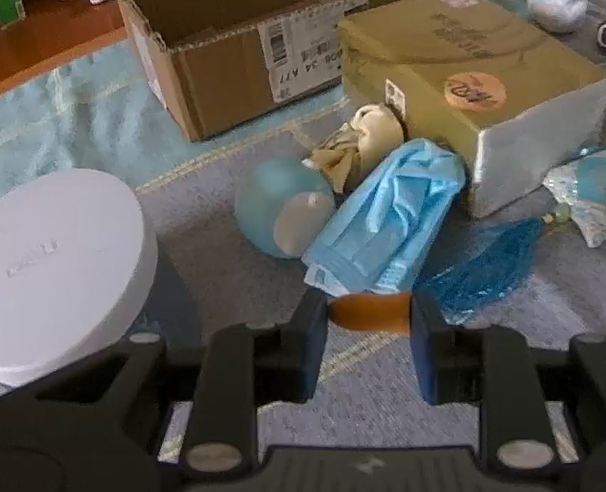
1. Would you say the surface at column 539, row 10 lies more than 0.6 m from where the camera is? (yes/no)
no
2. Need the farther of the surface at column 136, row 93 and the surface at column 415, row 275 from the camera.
The surface at column 136, row 93 is further away.
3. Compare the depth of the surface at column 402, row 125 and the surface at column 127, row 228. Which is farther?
The more distant is the surface at column 402, row 125.
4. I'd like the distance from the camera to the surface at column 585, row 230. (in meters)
It's roughly 0.237 m from the lens.
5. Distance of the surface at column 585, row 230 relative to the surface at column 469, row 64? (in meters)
Just about 0.102 m.
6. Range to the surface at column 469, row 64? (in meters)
Approximately 0.243 m.
